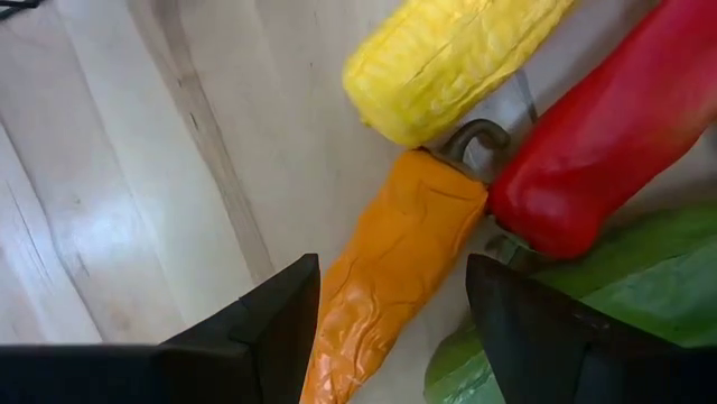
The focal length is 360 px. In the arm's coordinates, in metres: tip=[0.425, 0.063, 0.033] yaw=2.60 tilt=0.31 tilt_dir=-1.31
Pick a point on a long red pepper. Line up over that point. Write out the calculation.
Long red pepper: pixel (606, 128)
Going straight down, the gripper lands at: (399, 260)
Error right in the picture: about 0.057 m
Error up in the picture: about 0.041 m
Picture right, in the arm's axes = (cos(yaw), sin(yaw)) = (cos(2.60), sin(2.60)) = (-0.857, 0.516)
Picture up, in the arm's axes = (-sin(yaw), cos(yaw)) = (-0.516, -0.857)
Move = error right * picture right + error up * picture up = 0.057 * (-0.857, 0.516) + 0.041 * (-0.516, -0.857) = (-0.070, -0.006) m
Target = tip + move = (0.425, 0.063) + (-0.070, -0.006) = (0.355, 0.057) m
Length of the move = sqrt((-0.070)^2 + (-0.006)^2) = 0.070 m
Lined up before the move (within 0.02 m)? 0.070 >= 0.02, so no
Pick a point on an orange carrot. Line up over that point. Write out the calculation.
Orange carrot: pixel (385, 264)
Going straight down, the gripper lands at: (399, 260)
Error right in the picture: about -0.004 m
Error up in the picture: about -0.001 m
Picture right, in the arm's axes = (cos(yaw), sin(yaw)) = (cos(2.60), sin(2.60)) = (-0.857, 0.516)
Picture up, in the arm's axes = (-sin(yaw), cos(yaw)) = (-0.516, -0.857)
Move = error right * picture right + error up * picture up = -0.004 * (-0.857, 0.516) + (-0.001) * (-0.516, -0.857) = (0.004, -0.001) m
Target = tip + move = (0.425, 0.063) + (0.004, -0.001) = (0.429, 0.062) m
Length of the move = sqrt(0.004^2 + (-0.001)^2) = 0.004 m
Lined up before the move (within 0.02 m)? 0.004 < 0.02, so yes
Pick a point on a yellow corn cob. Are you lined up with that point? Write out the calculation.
Yellow corn cob: pixel (449, 56)
Going straight down, the gripper lands at: (399, 260)
Error right in the picture: about 0.015 m
Error up in the picture: about 0.061 m
Picture right, in the arm's axes = (cos(yaw), sin(yaw)) = (cos(2.60), sin(2.60)) = (-0.857, 0.516)
Picture up, in the arm's axes = (-sin(yaw), cos(yaw)) = (-0.516, -0.857)
Move = error right * picture right + error up * picture up = 0.015 * (-0.857, 0.516) + 0.061 * (-0.516, -0.857) = (-0.044, -0.045) m
Target = tip + move = (0.425, 0.063) + (-0.044, -0.045) = (0.381, 0.018) m
Length of the move = sqrt((-0.044)^2 + (-0.045)^2) = 0.063 m
Lined up (within 0.02 m)? 0.063 >= 0.02, so no
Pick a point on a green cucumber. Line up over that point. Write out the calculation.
Green cucumber: pixel (655, 290)
Going straight down, the gripper lands at: (399, 260)
Error right in the picture: about 0.073 m
Error up in the picture: about -0.004 m
Picture right, in the arm's axes = (cos(yaw), sin(yaw)) = (cos(2.60), sin(2.60)) = (-0.857, 0.516)
Picture up, in the arm's axes = (-sin(yaw), cos(yaw)) = (-0.516, -0.857)
Move = error right * picture right + error up * picture up = 0.073 * (-0.857, 0.516) + (-0.004) * (-0.516, -0.857) = (-0.060, 0.041) m
Target = tip + move = (0.425, 0.063) + (-0.060, 0.041) = (0.365, 0.104) m
Length of the move = sqrt((-0.060)^2 + 0.041^2) = 0.073 m
Lined up before the move (within 0.02 m)? 0.073 >= 0.02, so no
